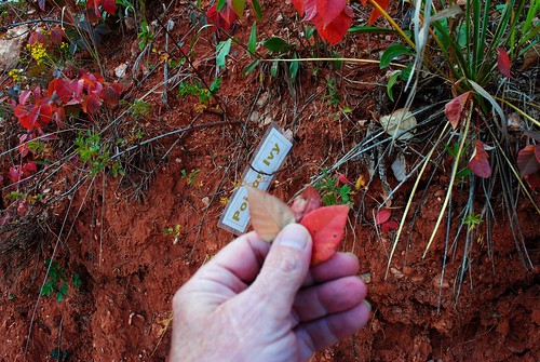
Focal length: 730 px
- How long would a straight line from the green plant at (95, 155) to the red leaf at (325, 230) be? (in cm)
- That's roughly 47.2cm.
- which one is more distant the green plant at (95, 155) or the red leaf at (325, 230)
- The green plant is farther.
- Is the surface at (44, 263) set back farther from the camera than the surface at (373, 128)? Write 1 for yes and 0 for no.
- 1
